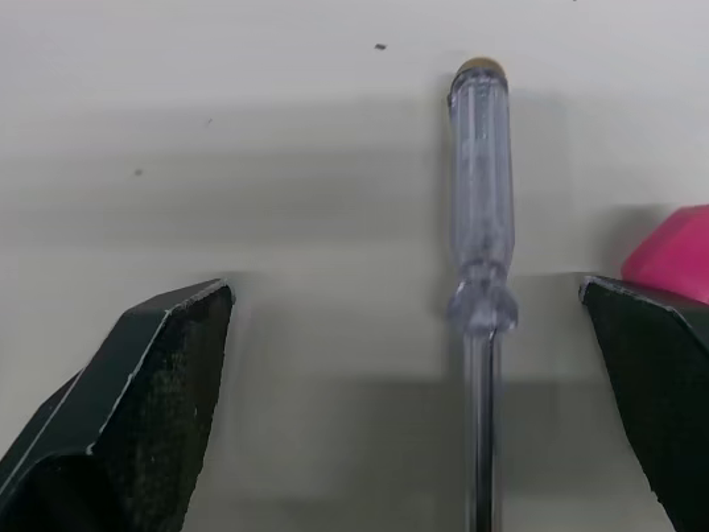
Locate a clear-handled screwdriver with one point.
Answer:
(482, 211)

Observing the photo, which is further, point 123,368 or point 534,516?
point 534,516

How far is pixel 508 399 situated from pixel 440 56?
85 millimetres

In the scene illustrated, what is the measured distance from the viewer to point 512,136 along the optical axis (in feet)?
0.38

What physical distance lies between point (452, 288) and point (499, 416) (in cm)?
2.6

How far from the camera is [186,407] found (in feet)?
0.25

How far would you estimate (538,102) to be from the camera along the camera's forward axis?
0.397 ft

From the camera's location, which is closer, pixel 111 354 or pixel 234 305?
pixel 111 354

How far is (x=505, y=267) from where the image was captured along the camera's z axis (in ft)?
0.33

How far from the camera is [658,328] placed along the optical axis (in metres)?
0.07

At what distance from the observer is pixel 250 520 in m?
0.09

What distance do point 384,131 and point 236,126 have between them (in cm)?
3.6

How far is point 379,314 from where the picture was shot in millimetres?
103

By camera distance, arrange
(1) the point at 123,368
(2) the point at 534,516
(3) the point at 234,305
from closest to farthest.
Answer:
1. (1) the point at 123,368
2. (2) the point at 534,516
3. (3) the point at 234,305

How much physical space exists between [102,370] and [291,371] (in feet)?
0.14

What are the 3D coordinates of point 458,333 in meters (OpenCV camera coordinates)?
(0.020, 0.013, 0.102)

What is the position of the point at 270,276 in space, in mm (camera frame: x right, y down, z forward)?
(-17, 2, 107)

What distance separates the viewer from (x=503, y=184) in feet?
0.35
